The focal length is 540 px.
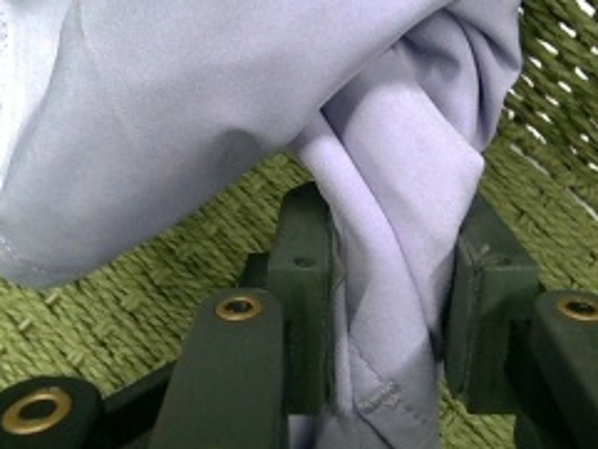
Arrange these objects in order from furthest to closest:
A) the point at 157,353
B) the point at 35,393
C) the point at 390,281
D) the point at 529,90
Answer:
the point at 157,353 → the point at 529,90 → the point at 390,281 → the point at 35,393

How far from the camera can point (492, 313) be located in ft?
0.264

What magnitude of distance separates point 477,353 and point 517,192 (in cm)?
12.7

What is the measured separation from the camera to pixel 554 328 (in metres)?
0.068

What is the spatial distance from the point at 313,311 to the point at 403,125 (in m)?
0.033

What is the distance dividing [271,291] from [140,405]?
0.92 inches

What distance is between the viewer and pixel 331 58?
0.269 feet

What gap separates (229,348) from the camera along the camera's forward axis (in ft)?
0.220

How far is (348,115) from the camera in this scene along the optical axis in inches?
3.48

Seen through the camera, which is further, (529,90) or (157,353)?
(157,353)

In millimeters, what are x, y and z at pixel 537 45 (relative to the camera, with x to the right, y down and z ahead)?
(69, -52, 150)

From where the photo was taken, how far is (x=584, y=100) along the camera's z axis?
15.3 centimetres

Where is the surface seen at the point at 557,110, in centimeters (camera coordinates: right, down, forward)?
(8.4, -3.7, 16.8)

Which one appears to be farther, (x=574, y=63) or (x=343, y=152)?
(x=574, y=63)

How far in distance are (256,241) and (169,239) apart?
0.032 meters

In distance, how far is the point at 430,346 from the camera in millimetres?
90

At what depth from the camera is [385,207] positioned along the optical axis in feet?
0.293

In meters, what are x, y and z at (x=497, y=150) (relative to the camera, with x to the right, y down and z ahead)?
(0.075, -0.028, 0.197)

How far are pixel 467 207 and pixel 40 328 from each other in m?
0.165

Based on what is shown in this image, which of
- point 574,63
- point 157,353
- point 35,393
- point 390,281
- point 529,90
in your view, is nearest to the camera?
point 35,393

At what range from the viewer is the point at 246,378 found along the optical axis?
0.062 m

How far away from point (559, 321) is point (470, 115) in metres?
0.041

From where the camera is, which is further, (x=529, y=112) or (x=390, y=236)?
(x=529, y=112)
